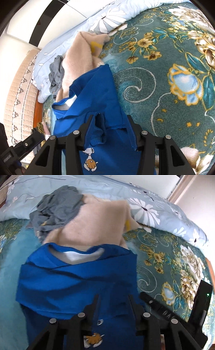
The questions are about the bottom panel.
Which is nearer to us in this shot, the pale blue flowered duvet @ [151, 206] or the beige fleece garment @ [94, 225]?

It looks like the beige fleece garment is nearer.

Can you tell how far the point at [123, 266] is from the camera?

I'd estimate 265 millimeters.

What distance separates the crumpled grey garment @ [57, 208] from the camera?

Its depth is about 280 millimeters.

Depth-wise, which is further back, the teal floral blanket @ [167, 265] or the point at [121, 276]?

the teal floral blanket @ [167, 265]

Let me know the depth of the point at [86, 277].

Looks like 228 millimeters.

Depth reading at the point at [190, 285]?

I'd say 325 millimeters.

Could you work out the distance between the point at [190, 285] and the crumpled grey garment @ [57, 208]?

Around 675 millimeters, point to point.

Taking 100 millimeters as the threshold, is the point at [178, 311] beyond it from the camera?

Yes.

